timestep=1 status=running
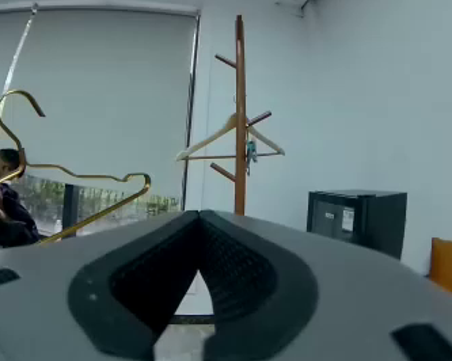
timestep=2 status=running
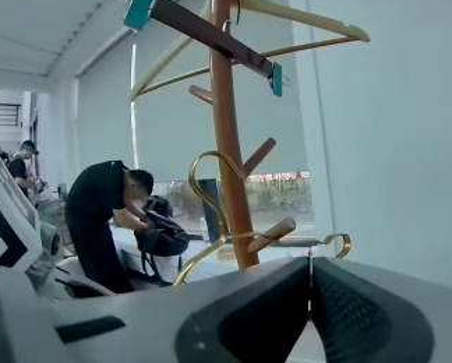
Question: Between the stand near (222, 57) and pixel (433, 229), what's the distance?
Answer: Roughly 106 centimetres

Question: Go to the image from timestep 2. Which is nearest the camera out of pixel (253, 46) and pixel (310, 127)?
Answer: Pixel (310, 127)

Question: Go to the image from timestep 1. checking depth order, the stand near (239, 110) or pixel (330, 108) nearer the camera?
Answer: The stand near (239, 110)

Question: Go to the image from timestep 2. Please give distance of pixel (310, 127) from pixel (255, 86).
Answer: Roughly 56 centimetres

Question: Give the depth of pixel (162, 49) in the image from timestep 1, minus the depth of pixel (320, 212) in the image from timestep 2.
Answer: 46 centimetres

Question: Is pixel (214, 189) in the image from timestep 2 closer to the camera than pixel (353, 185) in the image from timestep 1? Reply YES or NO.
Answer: NO

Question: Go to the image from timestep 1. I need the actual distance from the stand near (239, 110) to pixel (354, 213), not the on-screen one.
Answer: Roughly 73 centimetres

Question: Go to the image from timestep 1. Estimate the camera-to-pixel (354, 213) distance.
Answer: Roughly 92 centimetres

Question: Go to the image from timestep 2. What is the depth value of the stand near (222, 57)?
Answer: Roughly 28 centimetres

